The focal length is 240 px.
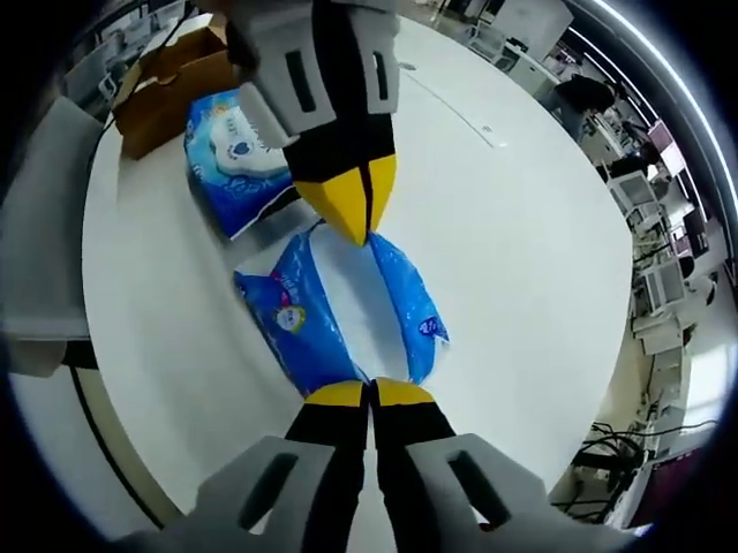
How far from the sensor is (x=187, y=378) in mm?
130

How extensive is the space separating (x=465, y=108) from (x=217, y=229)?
42.2cm

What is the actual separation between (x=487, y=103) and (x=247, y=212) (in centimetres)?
51.4

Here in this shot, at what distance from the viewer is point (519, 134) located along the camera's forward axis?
1.183ft

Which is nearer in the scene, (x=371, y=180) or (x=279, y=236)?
(x=371, y=180)

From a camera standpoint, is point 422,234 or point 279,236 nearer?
point 279,236

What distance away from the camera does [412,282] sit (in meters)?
0.143

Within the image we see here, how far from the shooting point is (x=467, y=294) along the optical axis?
0.671 feet

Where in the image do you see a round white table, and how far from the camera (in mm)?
(519, 207), 268 mm

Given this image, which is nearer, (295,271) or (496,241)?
(295,271)

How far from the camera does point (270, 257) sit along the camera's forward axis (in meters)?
0.176

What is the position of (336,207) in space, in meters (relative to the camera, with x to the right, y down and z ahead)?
(-0.014, -0.027, 0.099)

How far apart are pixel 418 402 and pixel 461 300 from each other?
5.43 inches

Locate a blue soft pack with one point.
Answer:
(347,305)

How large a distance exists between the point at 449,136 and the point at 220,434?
408 millimetres

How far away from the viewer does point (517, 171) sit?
301 millimetres

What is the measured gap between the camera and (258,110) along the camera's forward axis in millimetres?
64

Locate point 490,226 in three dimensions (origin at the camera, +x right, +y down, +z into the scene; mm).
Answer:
(133, -51, 240)

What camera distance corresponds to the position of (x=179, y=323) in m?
0.142

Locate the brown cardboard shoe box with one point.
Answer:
[173,81]
